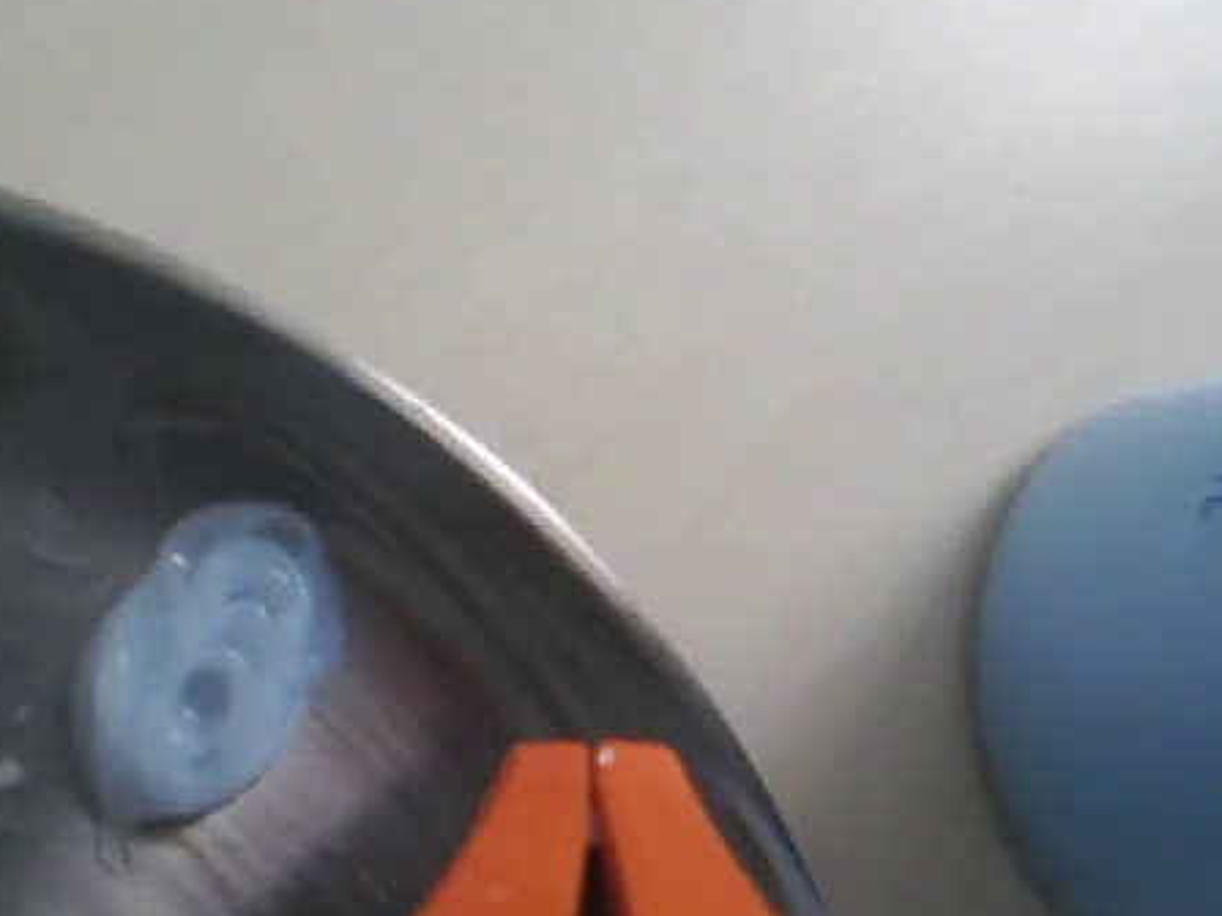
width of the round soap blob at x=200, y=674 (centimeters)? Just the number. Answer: 2.3
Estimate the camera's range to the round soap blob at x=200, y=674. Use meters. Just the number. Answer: 0.146
